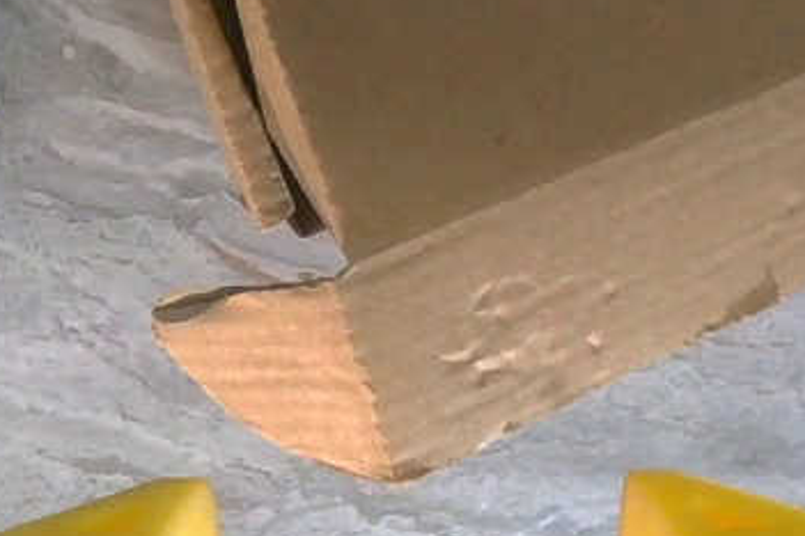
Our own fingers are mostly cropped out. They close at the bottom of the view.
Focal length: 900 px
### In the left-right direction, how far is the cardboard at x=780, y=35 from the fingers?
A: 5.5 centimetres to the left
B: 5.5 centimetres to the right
B: 5.5 centimetres to the right

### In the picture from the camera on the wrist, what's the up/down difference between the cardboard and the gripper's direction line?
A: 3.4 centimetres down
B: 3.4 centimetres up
B: 3.4 centimetres up

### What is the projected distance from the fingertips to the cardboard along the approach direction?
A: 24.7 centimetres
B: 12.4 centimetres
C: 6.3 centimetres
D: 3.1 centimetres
C: 6.3 centimetres

